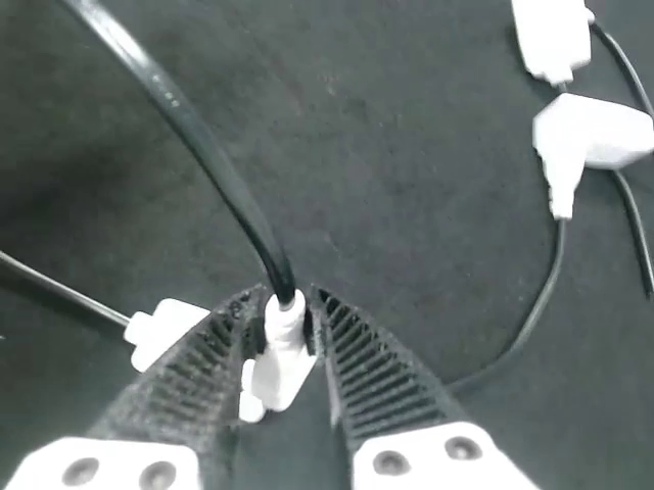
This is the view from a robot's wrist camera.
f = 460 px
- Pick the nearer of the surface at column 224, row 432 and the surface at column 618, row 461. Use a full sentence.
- Depth-wise, of the surface at column 224, row 432 and the surface at column 618, row 461, the nearer is the surface at column 224, row 432.
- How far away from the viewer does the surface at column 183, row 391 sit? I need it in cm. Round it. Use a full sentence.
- Relative to the camera, the surface at column 183, row 391 sits at a depth of 9 cm.
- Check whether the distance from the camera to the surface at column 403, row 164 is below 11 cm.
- No
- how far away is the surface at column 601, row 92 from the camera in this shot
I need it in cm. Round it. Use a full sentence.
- Along the camera's viewing axis, the surface at column 601, row 92 is 28 cm out.
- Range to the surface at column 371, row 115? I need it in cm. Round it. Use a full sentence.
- The z-distance from the camera to the surface at column 371, row 115 is 24 cm.
